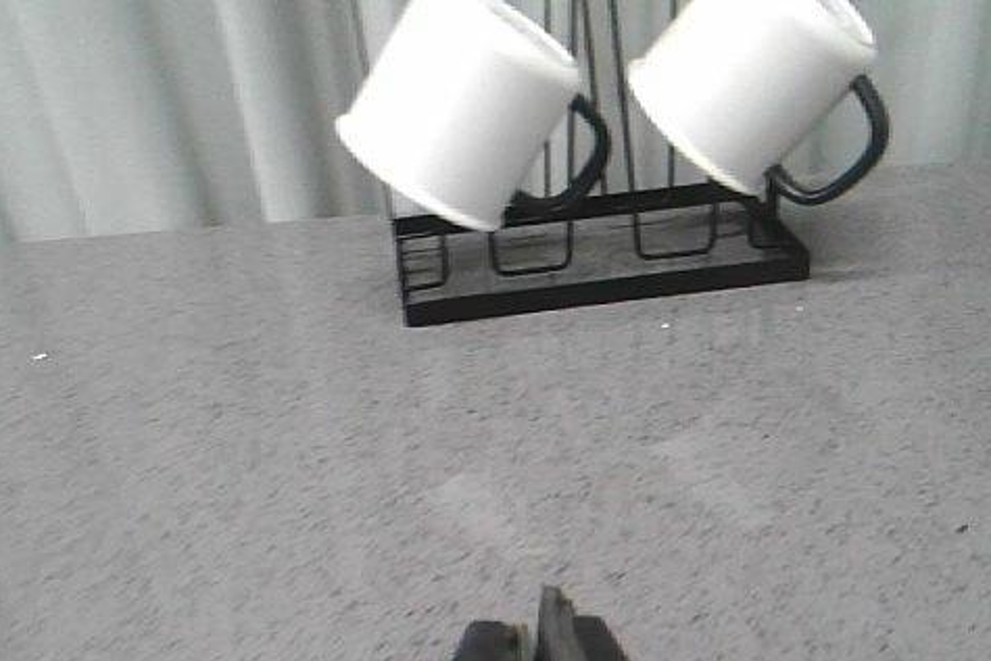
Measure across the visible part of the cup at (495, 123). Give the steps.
Actual size ≈ 12.4 cm
Endpoints: (380, 53), (591, 183)
Size in the image = sqrt((591 - 380)^2 + (183 - 53)^2) = 248 px
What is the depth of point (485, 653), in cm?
11.0
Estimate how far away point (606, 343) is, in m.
0.523
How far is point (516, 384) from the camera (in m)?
0.492
